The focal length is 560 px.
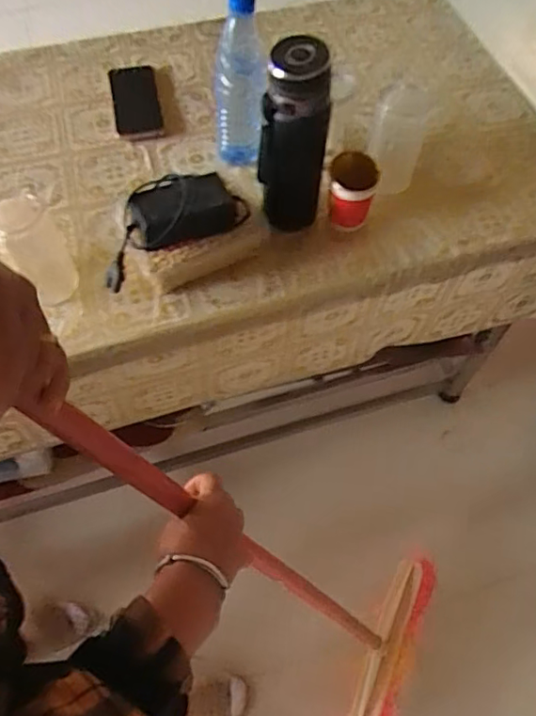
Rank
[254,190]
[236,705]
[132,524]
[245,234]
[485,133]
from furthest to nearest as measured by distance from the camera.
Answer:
[132,524], [236,705], [485,133], [254,190], [245,234]

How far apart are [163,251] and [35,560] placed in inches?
31.76

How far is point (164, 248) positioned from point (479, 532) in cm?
101.9

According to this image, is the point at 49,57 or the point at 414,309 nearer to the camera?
the point at 414,309

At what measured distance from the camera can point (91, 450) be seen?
1.243ft

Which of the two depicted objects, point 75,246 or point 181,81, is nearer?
point 75,246

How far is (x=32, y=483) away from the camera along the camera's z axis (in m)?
0.952

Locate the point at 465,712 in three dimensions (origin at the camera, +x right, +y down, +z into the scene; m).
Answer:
(0.391, 0.700, 1.113)

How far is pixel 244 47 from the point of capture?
0.728 m

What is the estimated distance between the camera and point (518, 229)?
2.563 ft

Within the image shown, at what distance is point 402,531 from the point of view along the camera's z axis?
1.356m

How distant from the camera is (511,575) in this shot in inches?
48.71

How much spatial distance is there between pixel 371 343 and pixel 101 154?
1.657 ft

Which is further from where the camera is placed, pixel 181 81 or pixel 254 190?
pixel 181 81

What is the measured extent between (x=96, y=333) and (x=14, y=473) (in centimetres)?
37.7

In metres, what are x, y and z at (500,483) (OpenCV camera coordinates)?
(0.532, 0.286, 1.286)

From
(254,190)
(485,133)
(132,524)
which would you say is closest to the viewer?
(254,190)

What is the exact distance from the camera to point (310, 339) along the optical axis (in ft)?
2.682

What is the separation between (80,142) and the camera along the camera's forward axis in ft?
2.827

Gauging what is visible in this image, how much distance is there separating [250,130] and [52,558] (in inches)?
36.29

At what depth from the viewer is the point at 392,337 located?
0.910 m

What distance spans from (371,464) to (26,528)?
2.645 ft

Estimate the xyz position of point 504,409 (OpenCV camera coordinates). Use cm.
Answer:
(54.2, 11.8, 128.9)
